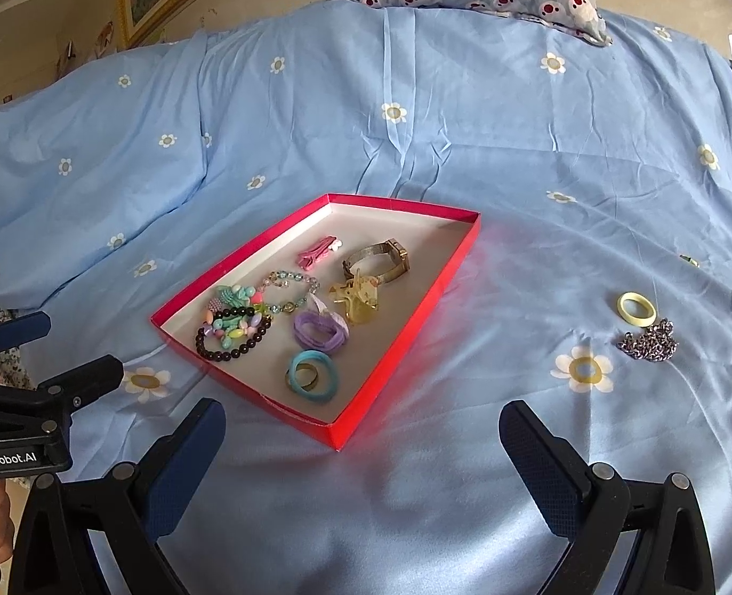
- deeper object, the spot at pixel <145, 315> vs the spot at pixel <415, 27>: spot at pixel <415, 27>
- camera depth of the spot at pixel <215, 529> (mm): 121
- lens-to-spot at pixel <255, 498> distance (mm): 138
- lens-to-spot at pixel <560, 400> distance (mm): 164
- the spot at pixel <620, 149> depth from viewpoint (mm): 372
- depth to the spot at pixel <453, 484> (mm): 132
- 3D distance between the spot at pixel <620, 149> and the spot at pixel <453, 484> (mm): 551
